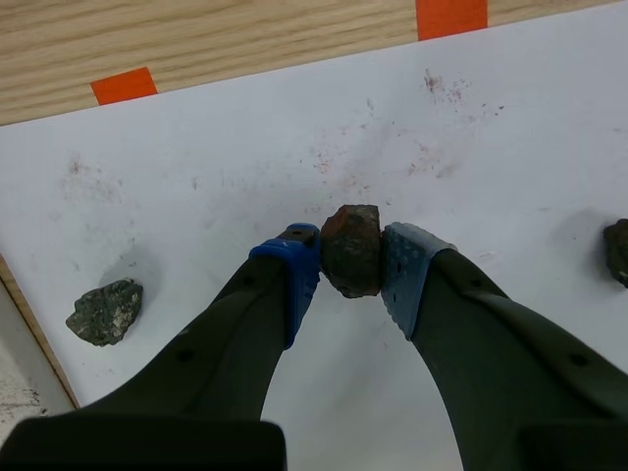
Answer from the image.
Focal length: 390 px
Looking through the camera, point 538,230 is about 135 mm away.
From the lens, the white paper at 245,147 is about 128 mm away.
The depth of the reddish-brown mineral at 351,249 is 132 mm.
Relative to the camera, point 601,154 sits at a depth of 125 mm.
